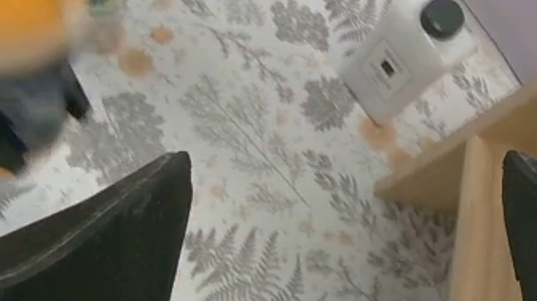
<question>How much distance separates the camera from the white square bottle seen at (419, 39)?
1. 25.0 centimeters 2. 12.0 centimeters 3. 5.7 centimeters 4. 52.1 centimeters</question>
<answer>4. 52.1 centimeters</answer>
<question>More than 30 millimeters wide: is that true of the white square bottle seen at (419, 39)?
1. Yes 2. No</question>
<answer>1. Yes</answer>
